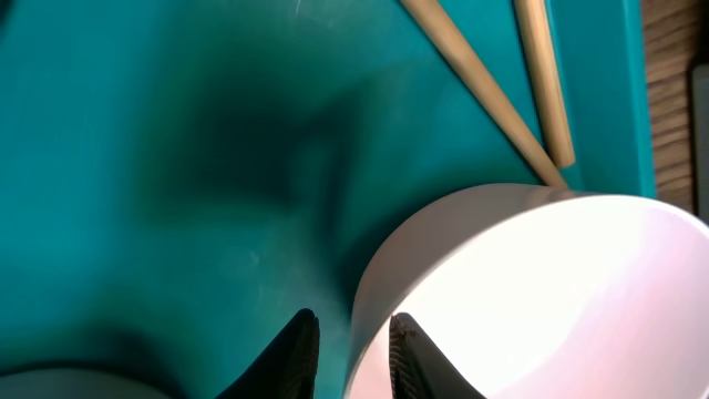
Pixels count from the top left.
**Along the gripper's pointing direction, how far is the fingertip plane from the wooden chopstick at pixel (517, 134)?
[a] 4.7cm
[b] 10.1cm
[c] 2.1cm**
a

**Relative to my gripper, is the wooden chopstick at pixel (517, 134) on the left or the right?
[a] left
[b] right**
b

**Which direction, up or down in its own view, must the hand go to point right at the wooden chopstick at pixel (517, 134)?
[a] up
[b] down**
a

